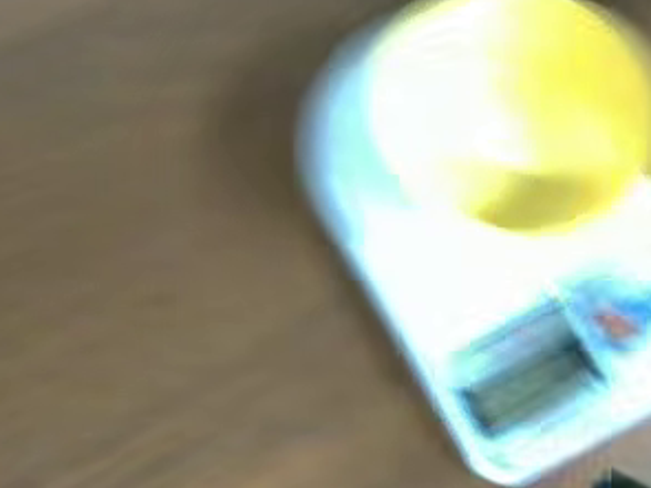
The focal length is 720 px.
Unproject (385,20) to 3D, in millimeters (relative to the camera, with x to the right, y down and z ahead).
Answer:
(34, -129, 423)

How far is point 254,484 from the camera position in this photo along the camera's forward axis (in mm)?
329

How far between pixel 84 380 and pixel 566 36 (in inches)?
10.92

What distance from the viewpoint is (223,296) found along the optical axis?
35.9 cm

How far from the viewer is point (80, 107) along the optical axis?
0.391 m

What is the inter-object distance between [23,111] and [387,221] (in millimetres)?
213

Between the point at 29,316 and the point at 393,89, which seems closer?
the point at 393,89

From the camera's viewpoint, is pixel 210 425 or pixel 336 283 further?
pixel 336 283

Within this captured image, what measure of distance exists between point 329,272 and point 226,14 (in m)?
0.169

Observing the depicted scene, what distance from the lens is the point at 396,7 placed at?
0.427 meters

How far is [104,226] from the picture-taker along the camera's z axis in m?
0.368

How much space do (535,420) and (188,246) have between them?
0.186m

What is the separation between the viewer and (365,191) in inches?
13.53

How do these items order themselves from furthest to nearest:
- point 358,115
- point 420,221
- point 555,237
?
point 358,115
point 420,221
point 555,237

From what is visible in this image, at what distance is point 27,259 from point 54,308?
0.031m

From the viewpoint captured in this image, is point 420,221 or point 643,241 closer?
point 420,221

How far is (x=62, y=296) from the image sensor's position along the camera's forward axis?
35.3 centimetres

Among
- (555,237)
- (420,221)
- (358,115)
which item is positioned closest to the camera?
(555,237)

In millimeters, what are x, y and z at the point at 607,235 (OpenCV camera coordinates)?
(135, -4, 358)

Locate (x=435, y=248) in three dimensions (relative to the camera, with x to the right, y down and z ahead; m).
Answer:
(0.050, 0.002, 0.335)

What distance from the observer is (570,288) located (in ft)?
1.144

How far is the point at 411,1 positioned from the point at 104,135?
19.5cm

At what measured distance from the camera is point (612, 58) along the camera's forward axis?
330 mm
